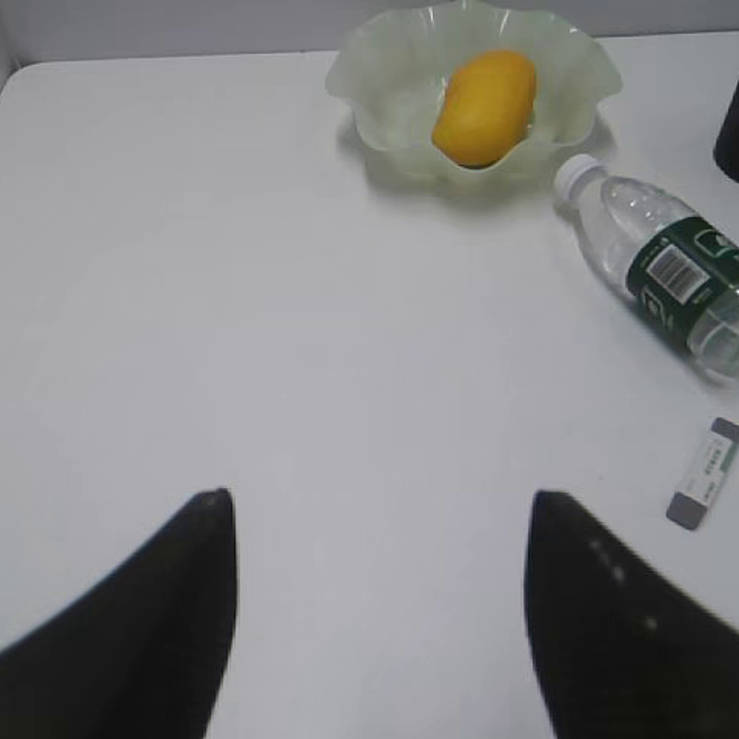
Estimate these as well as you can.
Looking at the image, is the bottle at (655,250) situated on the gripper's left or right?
Right.
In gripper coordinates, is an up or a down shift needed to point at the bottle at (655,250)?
Down.
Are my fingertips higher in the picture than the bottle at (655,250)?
No.
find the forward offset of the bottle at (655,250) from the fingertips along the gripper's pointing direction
Around 32.6 centimeters.
